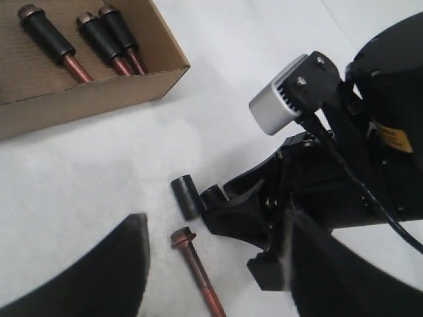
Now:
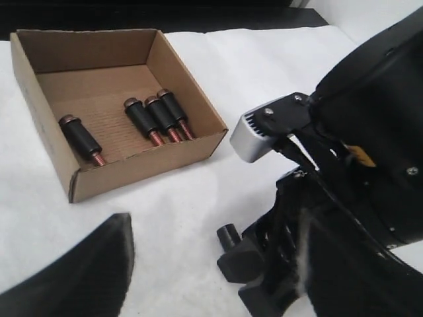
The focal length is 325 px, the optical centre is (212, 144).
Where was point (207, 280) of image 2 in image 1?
[161, 236]
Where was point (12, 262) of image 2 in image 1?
out of view
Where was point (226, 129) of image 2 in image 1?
[187, 66]
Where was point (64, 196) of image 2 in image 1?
out of view
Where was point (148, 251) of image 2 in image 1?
[92, 206]
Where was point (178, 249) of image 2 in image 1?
[128, 203]
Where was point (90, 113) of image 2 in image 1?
[7, 26]
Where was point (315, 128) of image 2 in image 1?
moved
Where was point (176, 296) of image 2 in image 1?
hidden
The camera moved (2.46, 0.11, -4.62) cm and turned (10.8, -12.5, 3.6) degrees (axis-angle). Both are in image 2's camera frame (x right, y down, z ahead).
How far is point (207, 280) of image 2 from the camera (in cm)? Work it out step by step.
In image 1: (161, 236)
Lens distortion: small
Without the rotation = (161, 236) rotated by (-10.8, 12.5, -3.6) degrees = (240, 307)
Disparity in x = 240 - 207 = 33 px
Pixels from centre = 240 - 212 = 28 px
Depth = (focal length * move right - pixels from centre * move ahead) / disparity = (325 * 2.46 - 28 * (-4.62)) / 33 = (799.5 - (-129.36)) / 33 = 928.86 / 33 = 28.1 cm
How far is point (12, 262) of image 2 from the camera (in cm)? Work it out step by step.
In image 1: out of view, so can't triangulate
Estimated depth ≈ 23.5 cm
